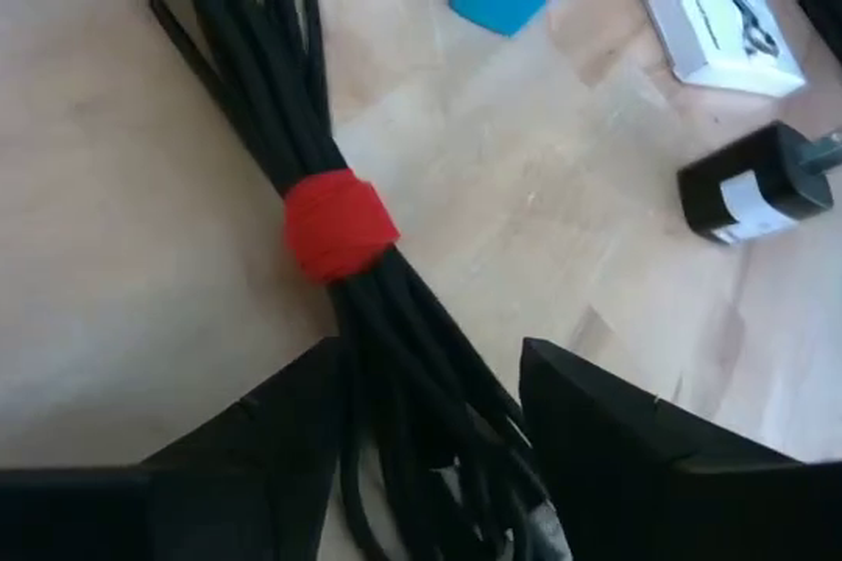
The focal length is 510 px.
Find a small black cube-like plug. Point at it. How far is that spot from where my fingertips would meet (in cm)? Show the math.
Where the fingertips would meet: pixel (442, 363), depth ~ 10.9 cm
Small black cube-like plug: pixel (755, 187), depth ~ 18.0 cm
Forward = object depth - fingertip depth = 18.0 - 10.9 = 7.1 cm
Right of the fingertips ~ 11.9 cm
Down from the fingertips ~ -5.0 cm
Straight-line distance = sqrt(forward**2 + right**2 + down**2) = sqrt(7.1**2 + 11.9**2 + (-5.0)**2) = 14.7 cm
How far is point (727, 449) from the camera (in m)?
0.063
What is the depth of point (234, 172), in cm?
10.7
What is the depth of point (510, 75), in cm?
17.1
